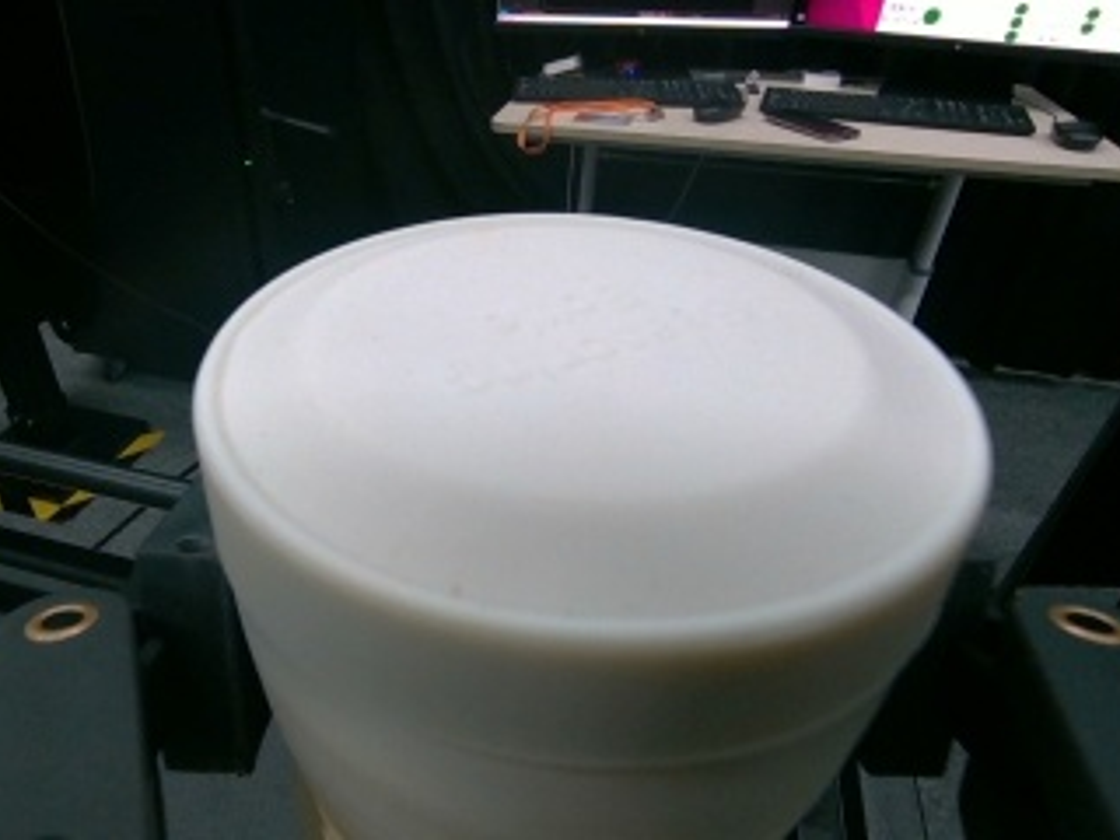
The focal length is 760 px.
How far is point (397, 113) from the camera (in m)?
1.96
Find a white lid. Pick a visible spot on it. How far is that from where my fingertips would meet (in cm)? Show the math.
Where the fingertips would meet: at (517, 464), depth ~ 11.2 cm
White lid: at (565, 418), depth ~ 6.4 cm
Forward = object depth - fingertip depth = 6.4 - 11.2 = -4.8 cm
Right of the fingertips ~ 0.0 cm
Down from the fingertips ~ -0.7 cm
Distance = sqrt(forward**2 + right**2 + down**2) = sqrt((-4.8)**2 + 0.0**2 + (-0.7)**2) = 4.9 cm
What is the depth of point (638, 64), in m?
1.66
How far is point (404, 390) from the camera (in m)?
0.07
